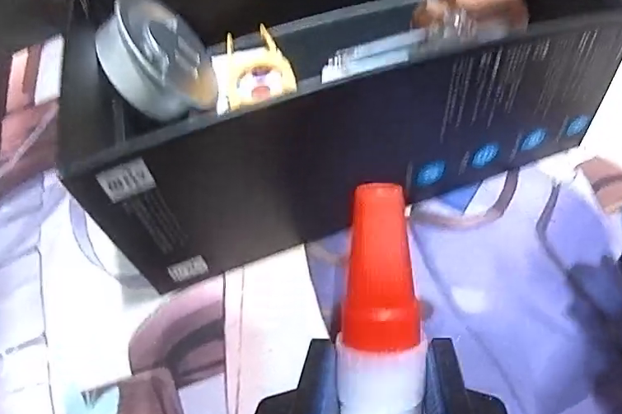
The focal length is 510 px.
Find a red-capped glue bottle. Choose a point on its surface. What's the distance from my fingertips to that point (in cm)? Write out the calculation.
Where the fingertips would meet: at (381, 355), depth ≈ 13.1 cm
Red-capped glue bottle: at (378, 350), depth ≈ 11.1 cm
Forward = object depth - fingertip depth = 11.1 - 13.1 = -2.0 cm
Right of the fingertips ≈ -0.1 cm
Down from the fingertips ≈ -0.6 cm
Straight-line distance = √(forward² + right² + down²) = √((-2.0)² + (-0.1)² + (-0.6)²) = 2.1 cm
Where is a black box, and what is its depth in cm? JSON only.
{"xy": [195, 197], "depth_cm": 12.7}
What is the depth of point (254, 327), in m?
0.160
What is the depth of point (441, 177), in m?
0.174
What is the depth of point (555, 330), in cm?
16.1
